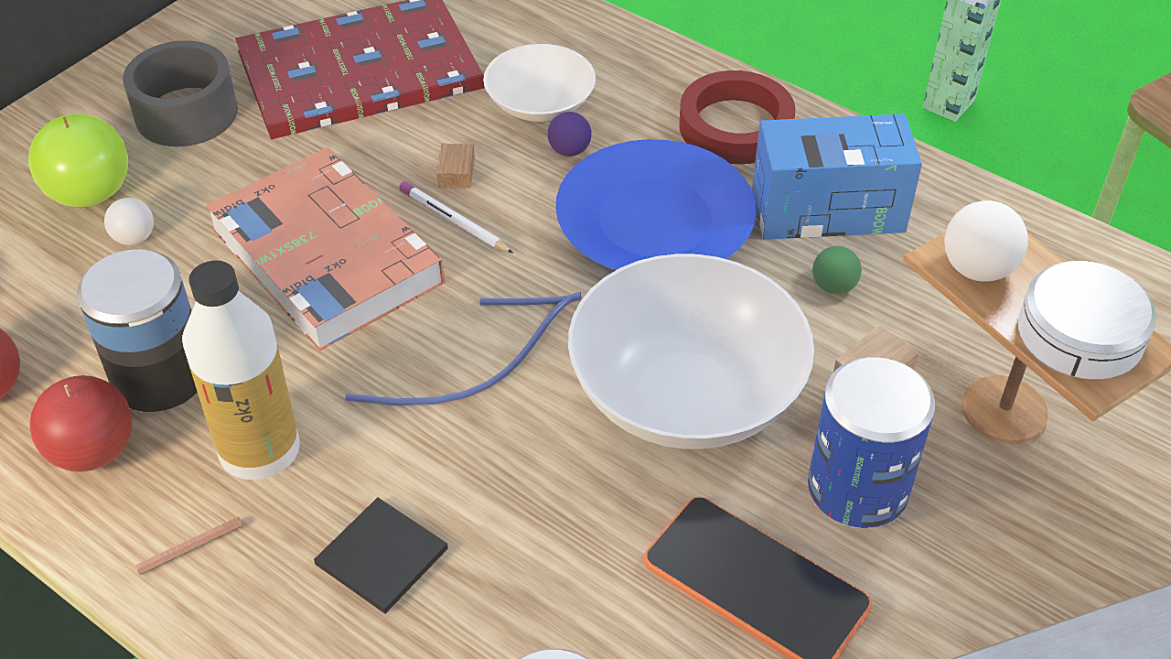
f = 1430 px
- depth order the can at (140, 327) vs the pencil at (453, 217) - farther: The pencil
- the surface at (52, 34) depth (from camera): 1.360 m
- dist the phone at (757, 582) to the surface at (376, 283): 0.392 m
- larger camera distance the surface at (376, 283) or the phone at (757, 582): The surface at (376, 283)
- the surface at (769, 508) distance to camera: 1.042 m
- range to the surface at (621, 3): 2.964 m
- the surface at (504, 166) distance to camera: 1.290 m
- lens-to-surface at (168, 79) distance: 1.348 m
